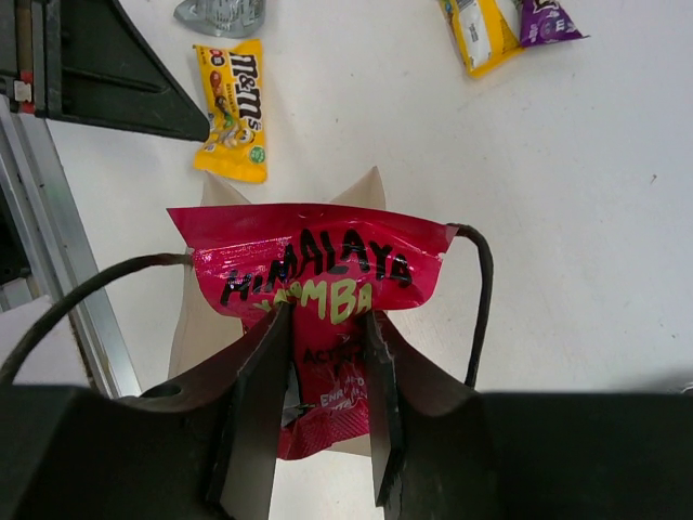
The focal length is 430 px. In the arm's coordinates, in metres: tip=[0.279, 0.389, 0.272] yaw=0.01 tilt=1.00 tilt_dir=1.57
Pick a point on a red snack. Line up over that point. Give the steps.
Red snack: at (340, 262)
Spot straight below the gripper: (328, 313)
Offset right in the picture ≈ 0.004 m
Offset up in the picture ≈ 0.016 m
Picture right, in the arm's axes = (cos(yaw), sin(yaw)) = (cos(0.01), sin(0.01)) = (1.000, 0.010)
Picture up, in the arm's axes = (-sin(yaw), cos(yaw)) = (-0.010, 1.000)
Move = offset right × picture right + offset up × picture up = 0.004 × (1.000, 0.010) + 0.016 × (-0.010, 1.000) = (0.004, 0.016) m
Target = tip + move = (0.279, 0.389) + (0.004, 0.016) = (0.283, 0.405) m
Distance to move = √(0.004² + 0.016²) = 0.016 m
Lined up before the move (within 0.02 m)? 0.016 < 0.02, so yes
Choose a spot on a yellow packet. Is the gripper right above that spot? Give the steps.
Yellow packet: at (232, 154)
Spot straight below the gripper: (328, 313)
Offset right in the picture ≈ -0.098 m
Offset up in the picture ≈ 0.145 m
Picture right, in the arm's axes = (cos(yaw), sin(yaw)) = (cos(0.01), sin(0.01)) = (1.000, 0.010)
Picture up, in the arm's axes = (-sin(yaw), cos(yaw)) = (-0.010, 1.000)
Move = offset right × picture right + offset up × picture up = -0.098 × (1.000, 0.010) + 0.145 × (-0.010, 1.000) = (-0.099, 0.144) m
Target = tip + move = (0.279, 0.389) + (-0.099, 0.144) = (0.180, 0.533) m
Distance to move = √((-0.099)² + 0.144²) = 0.175 m
Lined up (within 0.02 m)? 0.175 ≥ 0.02, so no
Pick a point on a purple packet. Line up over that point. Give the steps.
Purple packet: at (547, 24)
Spot straight below the gripper: (328, 313)
Offset right in the picture ≈ 0.190 m
Offset up in the picture ≈ 0.266 m
Picture right, in the arm's axes = (cos(yaw), sin(yaw)) = (cos(0.01), sin(0.01)) = (1.000, 0.010)
Picture up, in the arm's axes = (-sin(yaw), cos(yaw)) = (-0.010, 1.000)
Move = offset right × picture right + offset up × picture up = 0.190 × (1.000, 0.010) + 0.266 × (-0.010, 1.000) = (0.187, 0.268) m
Target = tip + move = (0.279, 0.389) + (0.187, 0.268) = (0.466, 0.657) m
Distance to move = √(0.187² + 0.268²) = 0.327 m
Lined up before the move (within 0.02 m)? 0.327 ≥ 0.02, so no
